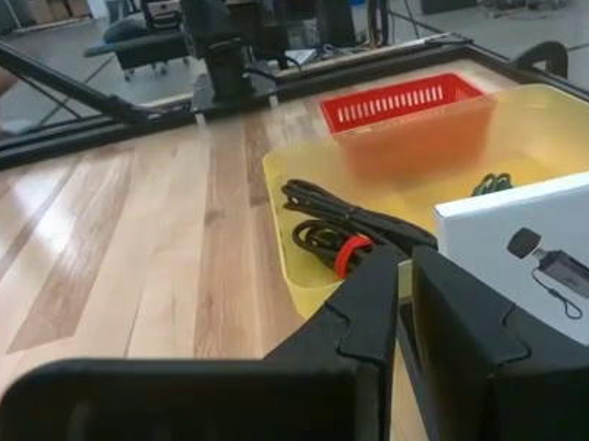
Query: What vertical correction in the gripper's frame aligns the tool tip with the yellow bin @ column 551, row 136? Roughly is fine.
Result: It's 2 inches down in the gripper's frame.
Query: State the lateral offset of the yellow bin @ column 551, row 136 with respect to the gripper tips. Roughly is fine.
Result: For the yellow bin: 6 inches right.
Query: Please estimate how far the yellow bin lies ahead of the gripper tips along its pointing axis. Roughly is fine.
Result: The yellow bin is 12 inches ahead.
